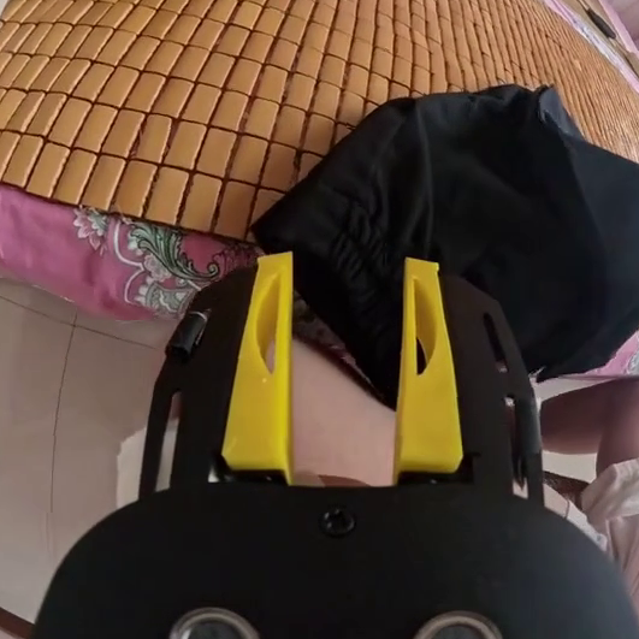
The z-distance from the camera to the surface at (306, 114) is 23 cm.
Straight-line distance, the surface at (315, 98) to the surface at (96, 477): 76 cm.
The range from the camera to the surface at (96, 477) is 58 cm.
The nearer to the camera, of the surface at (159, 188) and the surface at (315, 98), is the surface at (159, 188).
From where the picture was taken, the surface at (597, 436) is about 49 cm away.
